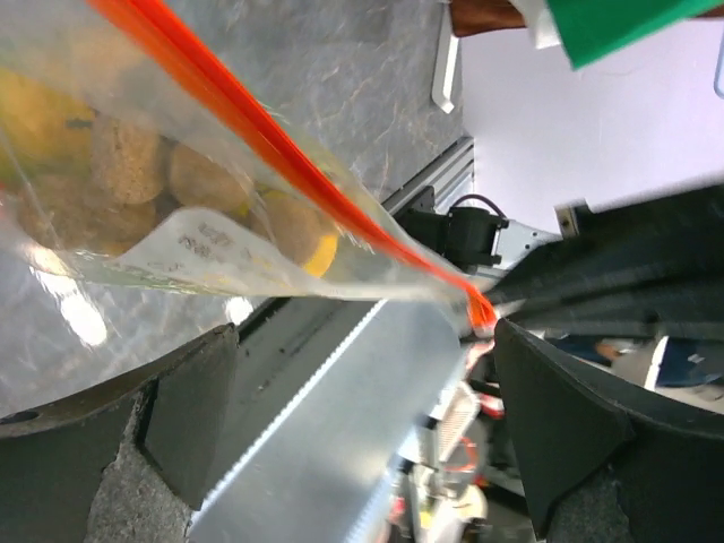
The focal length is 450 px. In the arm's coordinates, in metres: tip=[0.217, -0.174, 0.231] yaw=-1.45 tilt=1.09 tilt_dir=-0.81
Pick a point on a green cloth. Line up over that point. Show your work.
Green cloth: pixel (594, 27)
Going straight down, the gripper lands at: (51, 241)
Error right in the image ~ 0.295 m
Error up in the image ~ 0.136 m
Image right, in the arm's axes = (cos(yaw), sin(yaw)) = (cos(-1.45), sin(-1.45)) = (0.121, -0.993)
Image up, in the arm's axes = (-sin(yaw), cos(yaw)) = (0.993, 0.121)
Move = error right * image right + error up * image up = 0.295 * (0.121, -0.993) + 0.136 * (0.993, 0.121) = (0.171, -0.276) m
Target = tip + move = (0.217, -0.174) + (0.171, -0.276) = (0.388, -0.450) m
Length of the move = sqrt(0.171**2 + (-0.276)**2) = 0.325 m
Lined up before the move (within 0.02 m)? 0.325 >= 0.02, so no
